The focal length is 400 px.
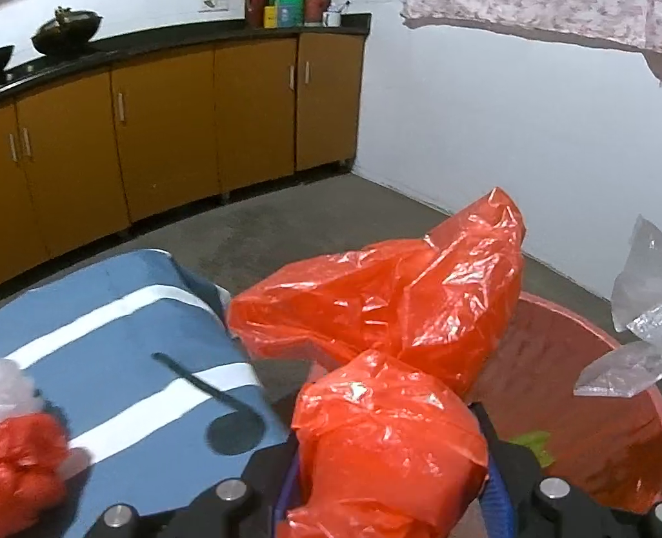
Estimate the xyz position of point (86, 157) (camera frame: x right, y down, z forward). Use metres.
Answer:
(-0.926, -0.439, 1.238)

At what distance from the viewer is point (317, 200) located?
70.41 inches

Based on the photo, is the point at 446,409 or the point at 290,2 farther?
the point at 290,2

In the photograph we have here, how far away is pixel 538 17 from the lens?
101.3cm

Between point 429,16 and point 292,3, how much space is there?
2.426 feet

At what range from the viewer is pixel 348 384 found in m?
0.096

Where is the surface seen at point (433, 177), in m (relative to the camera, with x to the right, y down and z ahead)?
(0.434, -0.409, 1.663)

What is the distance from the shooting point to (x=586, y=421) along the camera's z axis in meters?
0.289

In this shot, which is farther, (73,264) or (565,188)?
(73,264)

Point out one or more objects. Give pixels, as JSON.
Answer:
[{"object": "small crumpled orange bag", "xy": [5, 477]}]

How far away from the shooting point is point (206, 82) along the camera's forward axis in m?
1.406

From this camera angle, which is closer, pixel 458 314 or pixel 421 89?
pixel 458 314

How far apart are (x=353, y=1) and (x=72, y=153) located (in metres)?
1.453

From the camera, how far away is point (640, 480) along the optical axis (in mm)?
184

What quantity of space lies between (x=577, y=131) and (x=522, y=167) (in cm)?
26.6

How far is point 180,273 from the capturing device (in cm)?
48.0

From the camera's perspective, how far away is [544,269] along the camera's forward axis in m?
1.306

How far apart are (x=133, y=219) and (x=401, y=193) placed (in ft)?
3.983
